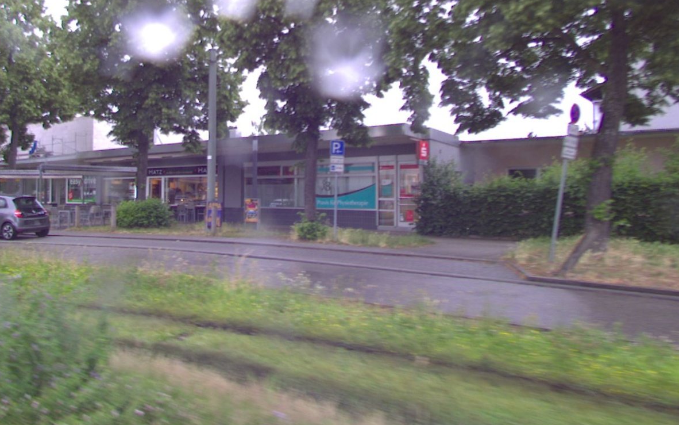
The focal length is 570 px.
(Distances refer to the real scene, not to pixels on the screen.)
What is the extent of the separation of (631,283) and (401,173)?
12423 millimetres

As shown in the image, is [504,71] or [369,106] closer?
[504,71]

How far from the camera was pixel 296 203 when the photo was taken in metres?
25.5

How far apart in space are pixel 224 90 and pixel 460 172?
9987 millimetres

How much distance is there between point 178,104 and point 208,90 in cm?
209

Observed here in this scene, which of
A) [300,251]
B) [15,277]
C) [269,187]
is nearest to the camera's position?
[15,277]

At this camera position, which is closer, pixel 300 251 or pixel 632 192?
pixel 300 251

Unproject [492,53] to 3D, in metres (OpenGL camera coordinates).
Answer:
(3.51, 3.59, -13.79)

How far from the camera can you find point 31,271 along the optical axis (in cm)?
885

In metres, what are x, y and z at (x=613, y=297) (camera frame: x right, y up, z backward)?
(4.50, -1.36, -10.40)

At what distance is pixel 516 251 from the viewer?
580 inches

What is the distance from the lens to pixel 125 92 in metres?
20.2

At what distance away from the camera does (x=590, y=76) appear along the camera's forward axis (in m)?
16.4

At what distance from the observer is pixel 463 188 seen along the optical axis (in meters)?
20.4

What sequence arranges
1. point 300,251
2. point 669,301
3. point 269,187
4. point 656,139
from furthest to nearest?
point 269,187 → point 656,139 → point 300,251 → point 669,301

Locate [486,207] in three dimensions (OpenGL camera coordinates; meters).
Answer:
(4.72, 0.20, -19.67)

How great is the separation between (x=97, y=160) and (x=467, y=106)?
23.5 metres

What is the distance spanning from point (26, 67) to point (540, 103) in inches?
949

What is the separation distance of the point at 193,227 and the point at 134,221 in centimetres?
443

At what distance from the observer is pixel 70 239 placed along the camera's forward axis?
61.4 feet

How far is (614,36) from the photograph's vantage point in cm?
1351

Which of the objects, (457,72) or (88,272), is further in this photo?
(457,72)

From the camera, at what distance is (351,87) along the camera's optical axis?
60.9 ft
